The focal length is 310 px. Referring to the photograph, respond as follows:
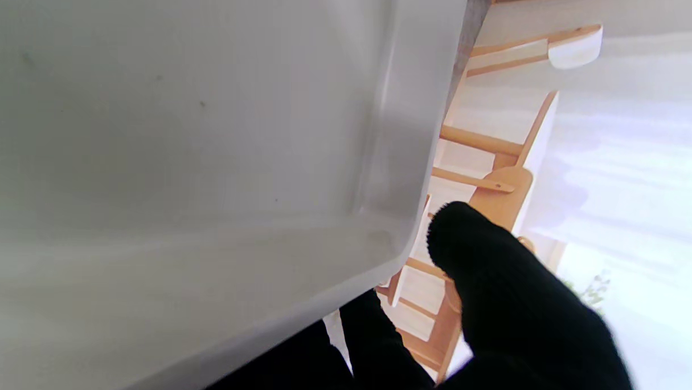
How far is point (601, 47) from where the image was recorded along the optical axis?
13.22 inches

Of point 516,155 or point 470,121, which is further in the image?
point 470,121

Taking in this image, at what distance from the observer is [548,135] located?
0.343m

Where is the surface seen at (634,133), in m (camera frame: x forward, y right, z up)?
(0.298, 0.274, 0.059)

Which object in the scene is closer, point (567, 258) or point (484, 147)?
point (567, 258)

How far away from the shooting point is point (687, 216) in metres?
0.262

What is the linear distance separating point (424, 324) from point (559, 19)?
1.300 feet

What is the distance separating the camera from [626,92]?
0.311 metres

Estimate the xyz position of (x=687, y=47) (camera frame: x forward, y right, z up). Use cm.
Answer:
(29.0, 31.7, 13.7)

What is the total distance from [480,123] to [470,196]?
3.75 inches

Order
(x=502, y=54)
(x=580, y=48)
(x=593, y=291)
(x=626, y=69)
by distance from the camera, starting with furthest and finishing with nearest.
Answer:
1. (x=502, y=54)
2. (x=580, y=48)
3. (x=626, y=69)
4. (x=593, y=291)

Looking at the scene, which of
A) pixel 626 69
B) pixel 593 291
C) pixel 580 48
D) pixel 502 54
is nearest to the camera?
pixel 593 291

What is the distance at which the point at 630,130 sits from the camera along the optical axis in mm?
300

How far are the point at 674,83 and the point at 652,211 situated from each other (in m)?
0.122

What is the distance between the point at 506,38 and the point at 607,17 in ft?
0.335

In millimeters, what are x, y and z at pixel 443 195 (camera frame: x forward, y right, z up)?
(405, 126, -1)

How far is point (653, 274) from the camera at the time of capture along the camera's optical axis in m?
0.266

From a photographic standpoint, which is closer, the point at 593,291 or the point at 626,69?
the point at 593,291

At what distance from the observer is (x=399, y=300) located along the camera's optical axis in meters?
0.410

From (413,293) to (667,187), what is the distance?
0.267 meters

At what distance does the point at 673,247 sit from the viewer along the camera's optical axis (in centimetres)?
26.3

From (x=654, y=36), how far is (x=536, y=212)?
203 millimetres

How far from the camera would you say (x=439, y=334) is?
1.195 ft
